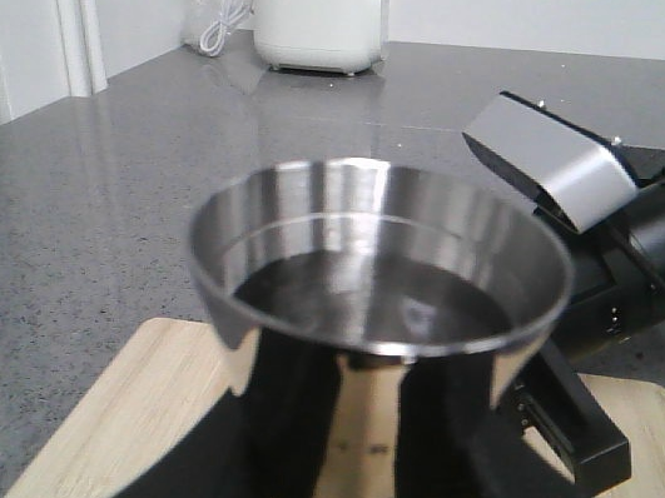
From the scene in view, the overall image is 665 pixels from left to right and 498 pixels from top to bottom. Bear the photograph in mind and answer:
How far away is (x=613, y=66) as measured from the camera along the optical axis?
1092 mm

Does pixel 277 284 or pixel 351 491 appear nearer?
pixel 351 491

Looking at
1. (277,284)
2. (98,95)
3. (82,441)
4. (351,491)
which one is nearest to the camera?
(351,491)

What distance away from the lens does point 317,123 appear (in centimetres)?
71.7

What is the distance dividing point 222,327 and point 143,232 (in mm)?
408

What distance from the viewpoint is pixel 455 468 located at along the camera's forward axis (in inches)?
3.26

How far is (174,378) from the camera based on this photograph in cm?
30.0

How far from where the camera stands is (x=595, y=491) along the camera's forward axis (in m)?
0.206

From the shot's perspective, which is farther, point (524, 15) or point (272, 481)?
point (524, 15)

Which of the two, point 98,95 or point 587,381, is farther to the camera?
point 98,95

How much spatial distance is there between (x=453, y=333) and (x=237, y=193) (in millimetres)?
43

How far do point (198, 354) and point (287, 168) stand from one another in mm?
233

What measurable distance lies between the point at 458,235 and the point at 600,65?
44.94 inches

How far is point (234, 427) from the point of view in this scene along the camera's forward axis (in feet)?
0.274

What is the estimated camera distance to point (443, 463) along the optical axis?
82mm

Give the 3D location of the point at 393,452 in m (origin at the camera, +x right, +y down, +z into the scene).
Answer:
(0.007, 0.025, 0.076)

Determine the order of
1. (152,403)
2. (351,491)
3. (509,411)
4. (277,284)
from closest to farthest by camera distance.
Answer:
(351,491)
(277,284)
(509,411)
(152,403)

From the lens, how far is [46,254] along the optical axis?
429 millimetres

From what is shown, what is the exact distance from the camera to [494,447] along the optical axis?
7.9 centimetres

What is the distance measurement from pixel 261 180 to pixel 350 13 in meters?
0.825

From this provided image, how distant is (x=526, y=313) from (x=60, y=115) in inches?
27.36

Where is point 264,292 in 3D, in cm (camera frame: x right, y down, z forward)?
(-1.1, 0.7, 10.4)

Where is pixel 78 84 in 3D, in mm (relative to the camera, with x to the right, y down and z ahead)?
(-307, -200, 754)
